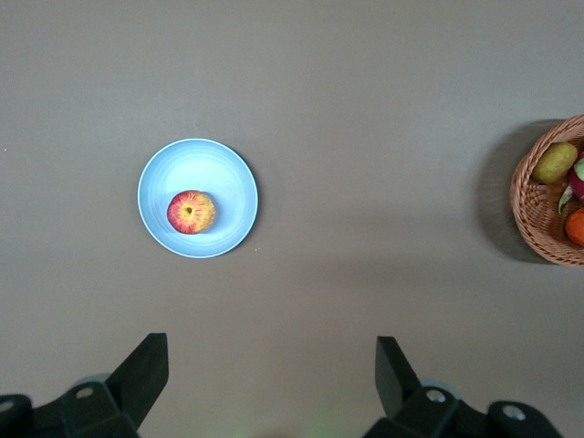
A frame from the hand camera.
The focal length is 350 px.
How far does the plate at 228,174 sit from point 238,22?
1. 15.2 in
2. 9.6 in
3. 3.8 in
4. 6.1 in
2
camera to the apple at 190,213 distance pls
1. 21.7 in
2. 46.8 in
1
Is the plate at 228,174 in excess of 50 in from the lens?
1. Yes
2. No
2
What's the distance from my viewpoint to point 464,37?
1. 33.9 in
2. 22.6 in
2
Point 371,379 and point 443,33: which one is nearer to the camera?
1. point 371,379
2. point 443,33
2
